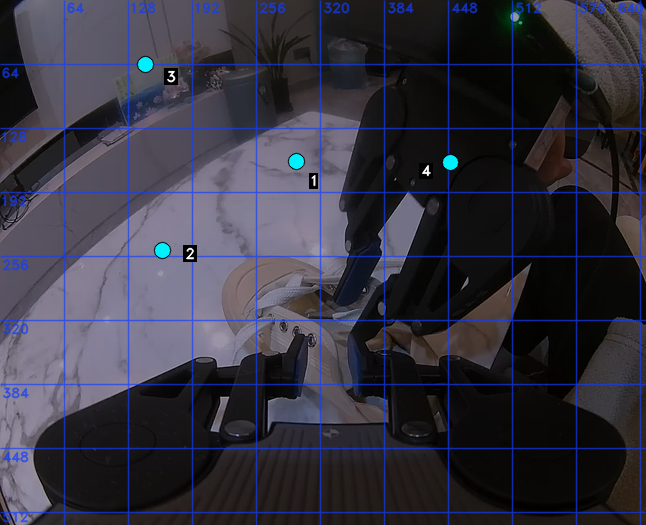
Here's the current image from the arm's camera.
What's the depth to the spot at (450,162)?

0.112 m

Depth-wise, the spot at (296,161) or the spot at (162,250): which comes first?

the spot at (162,250)

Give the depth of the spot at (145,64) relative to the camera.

1.089 m

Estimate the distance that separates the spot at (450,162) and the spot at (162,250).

0.404 m

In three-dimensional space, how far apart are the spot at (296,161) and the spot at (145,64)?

1.389 m

